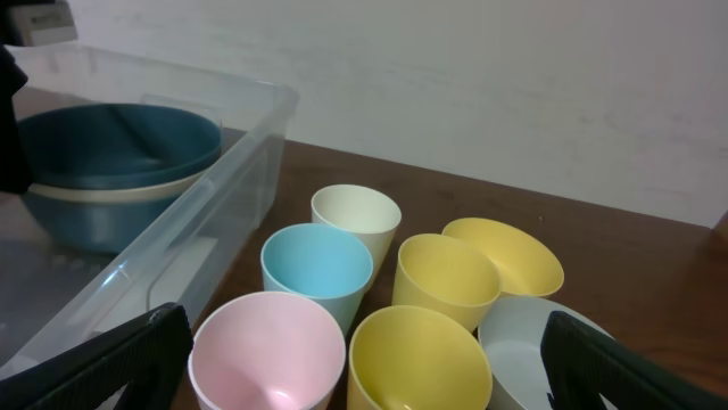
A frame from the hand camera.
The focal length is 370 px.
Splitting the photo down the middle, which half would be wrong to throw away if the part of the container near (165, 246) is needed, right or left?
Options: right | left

left

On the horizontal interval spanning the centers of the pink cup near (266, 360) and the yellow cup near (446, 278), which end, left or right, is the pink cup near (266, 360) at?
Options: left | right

left

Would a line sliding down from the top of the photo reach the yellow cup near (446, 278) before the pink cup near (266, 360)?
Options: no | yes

yes

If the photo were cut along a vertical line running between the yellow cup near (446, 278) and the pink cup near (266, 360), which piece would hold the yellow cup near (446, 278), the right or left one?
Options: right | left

right

